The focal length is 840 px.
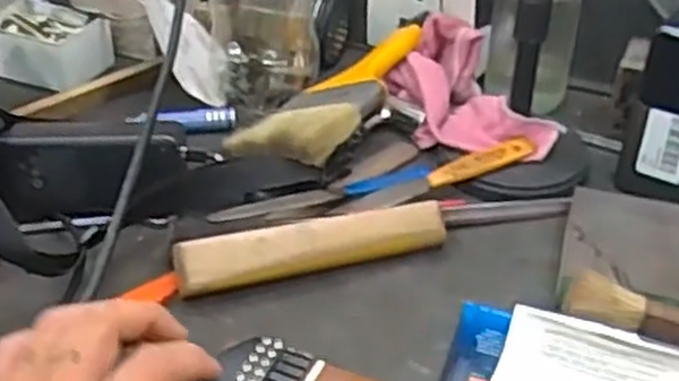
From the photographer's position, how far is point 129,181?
1.581ft

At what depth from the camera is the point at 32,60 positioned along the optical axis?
2.387 ft

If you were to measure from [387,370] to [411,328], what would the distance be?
0.130 ft

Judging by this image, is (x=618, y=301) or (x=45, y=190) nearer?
(x=618, y=301)

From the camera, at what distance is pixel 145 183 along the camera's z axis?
55.7cm

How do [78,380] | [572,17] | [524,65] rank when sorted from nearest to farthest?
[78,380] → [524,65] → [572,17]

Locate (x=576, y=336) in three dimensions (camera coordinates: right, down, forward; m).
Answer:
(0.130, 0.081, 0.468)

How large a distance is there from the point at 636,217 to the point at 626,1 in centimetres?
22.6

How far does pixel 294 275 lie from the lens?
0.545 m

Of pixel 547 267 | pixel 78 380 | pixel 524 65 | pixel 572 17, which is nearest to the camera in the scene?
pixel 78 380

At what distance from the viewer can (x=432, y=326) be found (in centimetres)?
51.1

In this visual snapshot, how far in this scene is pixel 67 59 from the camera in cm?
71.6

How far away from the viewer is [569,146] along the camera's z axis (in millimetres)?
651

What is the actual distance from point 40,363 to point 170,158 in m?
0.232

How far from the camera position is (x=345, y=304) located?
0.535 m

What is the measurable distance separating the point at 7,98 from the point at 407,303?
406 mm

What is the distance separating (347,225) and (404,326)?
0.244 feet

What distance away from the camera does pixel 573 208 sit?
58.3 cm

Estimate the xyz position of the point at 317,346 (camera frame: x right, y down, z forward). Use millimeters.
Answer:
(-13, 95, 504)

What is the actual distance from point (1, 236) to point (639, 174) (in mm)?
434

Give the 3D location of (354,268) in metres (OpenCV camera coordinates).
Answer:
(0.010, 0.053, 0.564)

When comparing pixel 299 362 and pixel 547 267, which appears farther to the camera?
pixel 547 267

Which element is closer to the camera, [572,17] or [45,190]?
[45,190]
